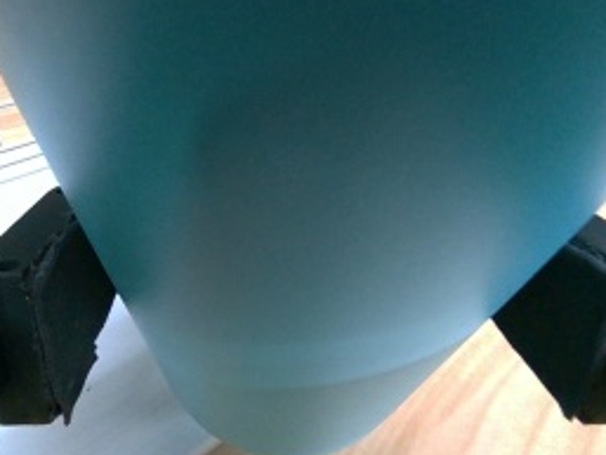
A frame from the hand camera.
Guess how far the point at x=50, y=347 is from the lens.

Close to 7.3 cm.

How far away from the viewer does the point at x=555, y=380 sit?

8.8 cm from the camera.

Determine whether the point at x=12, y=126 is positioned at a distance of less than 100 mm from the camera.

no

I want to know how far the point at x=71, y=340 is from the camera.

I'd estimate 7.9 cm.

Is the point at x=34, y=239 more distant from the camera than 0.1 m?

no

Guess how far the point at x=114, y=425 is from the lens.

It's about 14.3 cm away.

